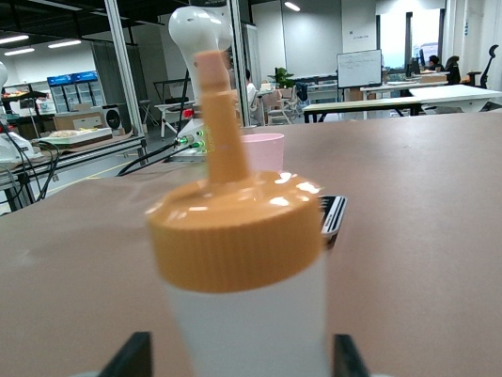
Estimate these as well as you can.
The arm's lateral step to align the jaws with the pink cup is 0.9 cm to the right.
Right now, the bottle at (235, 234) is 8.2 cm from the gripper tips.
